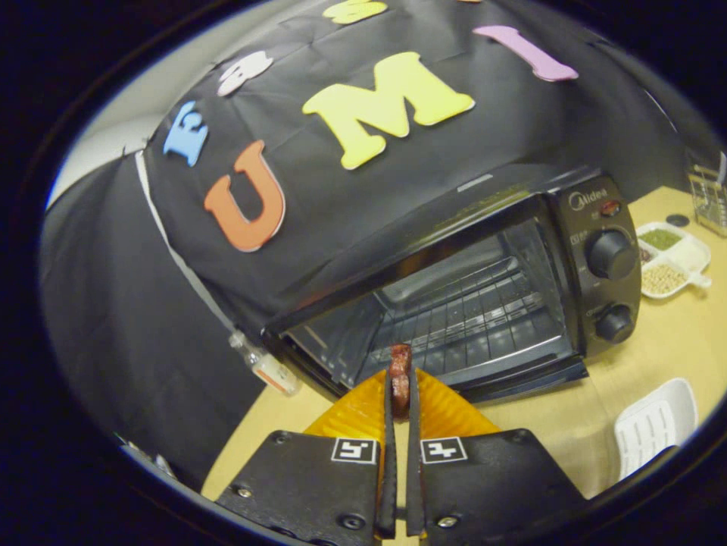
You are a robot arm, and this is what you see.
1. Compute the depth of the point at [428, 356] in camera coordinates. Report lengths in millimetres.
Approximately 276 millimetres.
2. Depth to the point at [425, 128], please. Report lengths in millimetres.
Approximately 428 millimetres.
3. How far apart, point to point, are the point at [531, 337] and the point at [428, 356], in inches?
Approximately 5.0 inches.
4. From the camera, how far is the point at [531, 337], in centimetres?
Approximately 19.8 centimetres.
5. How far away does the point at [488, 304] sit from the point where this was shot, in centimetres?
Approximately 29.1 centimetres.
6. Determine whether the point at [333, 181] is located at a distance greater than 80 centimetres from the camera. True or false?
False.
